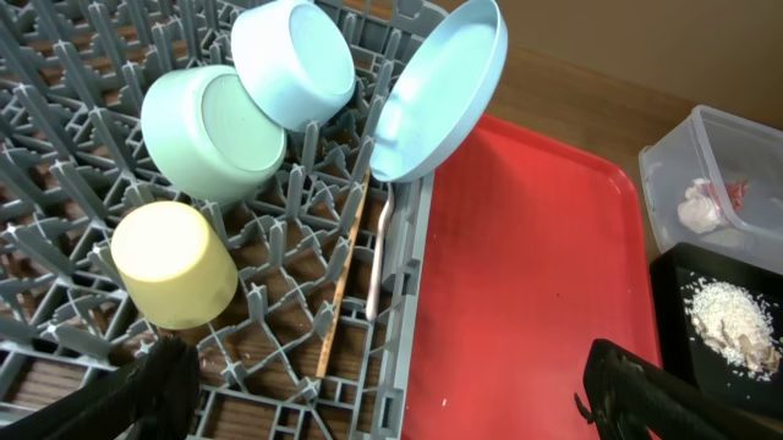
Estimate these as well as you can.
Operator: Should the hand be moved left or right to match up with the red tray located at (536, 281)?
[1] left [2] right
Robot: 2
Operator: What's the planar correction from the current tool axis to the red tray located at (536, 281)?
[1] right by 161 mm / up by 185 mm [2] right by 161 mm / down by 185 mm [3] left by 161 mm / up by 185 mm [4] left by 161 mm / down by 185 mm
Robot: 2
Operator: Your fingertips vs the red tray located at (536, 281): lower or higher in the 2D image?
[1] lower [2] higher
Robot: 1
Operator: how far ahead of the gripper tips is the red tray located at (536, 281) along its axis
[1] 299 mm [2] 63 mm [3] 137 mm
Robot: 1
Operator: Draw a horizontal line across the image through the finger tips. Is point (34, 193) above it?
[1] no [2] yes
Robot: 2
